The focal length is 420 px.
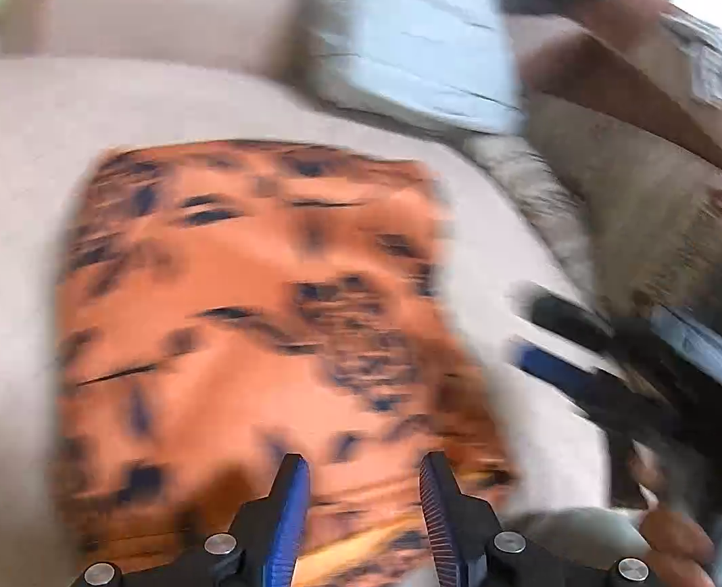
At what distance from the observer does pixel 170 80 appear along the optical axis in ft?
1.552

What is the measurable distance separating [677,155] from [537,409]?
20.62 inches

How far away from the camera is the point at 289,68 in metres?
0.532

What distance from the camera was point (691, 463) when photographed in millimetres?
133

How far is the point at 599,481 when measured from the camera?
1.136ft

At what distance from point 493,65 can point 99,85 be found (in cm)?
54.8

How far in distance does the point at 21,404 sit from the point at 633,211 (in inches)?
30.66

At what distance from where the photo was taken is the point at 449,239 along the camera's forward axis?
0.481m

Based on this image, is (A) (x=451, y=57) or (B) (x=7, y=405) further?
(A) (x=451, y=57)

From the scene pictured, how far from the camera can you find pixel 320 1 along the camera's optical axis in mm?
492

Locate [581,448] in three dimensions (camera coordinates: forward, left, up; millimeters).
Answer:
(363, -228, -153)

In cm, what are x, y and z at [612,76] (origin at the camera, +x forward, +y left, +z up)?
(61.7, -47.7, 43.9)

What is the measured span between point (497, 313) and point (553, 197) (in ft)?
1.033

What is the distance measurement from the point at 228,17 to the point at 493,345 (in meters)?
0.533

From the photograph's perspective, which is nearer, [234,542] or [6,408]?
[234,542]

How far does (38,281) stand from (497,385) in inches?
15.27

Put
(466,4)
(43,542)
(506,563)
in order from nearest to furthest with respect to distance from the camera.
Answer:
(506,563), (43,542), (466,4)

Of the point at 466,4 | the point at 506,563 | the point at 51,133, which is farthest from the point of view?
the point at 466,4

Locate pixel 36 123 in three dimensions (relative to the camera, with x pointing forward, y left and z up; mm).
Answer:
(326, 351, 203)

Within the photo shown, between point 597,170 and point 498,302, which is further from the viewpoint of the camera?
point 597,170

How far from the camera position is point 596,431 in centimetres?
39.5

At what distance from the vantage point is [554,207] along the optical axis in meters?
0.610

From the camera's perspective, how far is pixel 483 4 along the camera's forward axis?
511 mm
